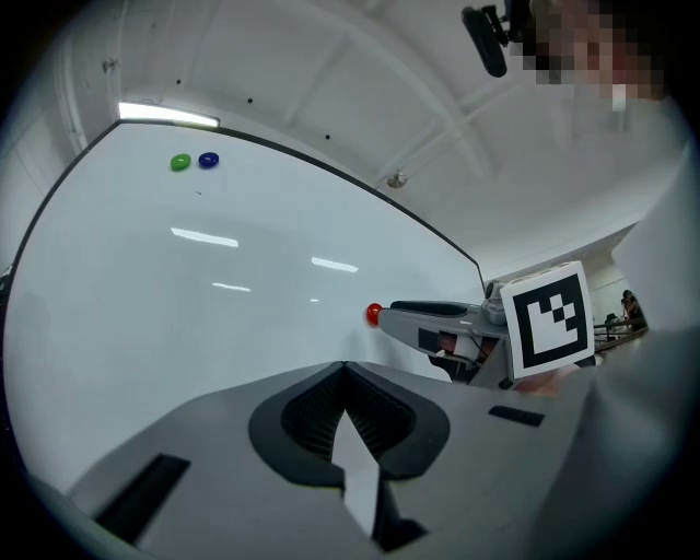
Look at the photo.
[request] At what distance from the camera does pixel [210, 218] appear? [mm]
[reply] approximately 150 mm
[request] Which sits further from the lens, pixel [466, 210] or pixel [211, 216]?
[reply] pixel [466, 210]
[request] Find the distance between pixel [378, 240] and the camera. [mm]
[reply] approximately 287 mm
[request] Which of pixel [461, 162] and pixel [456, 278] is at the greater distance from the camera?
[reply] pixel [461, 162]
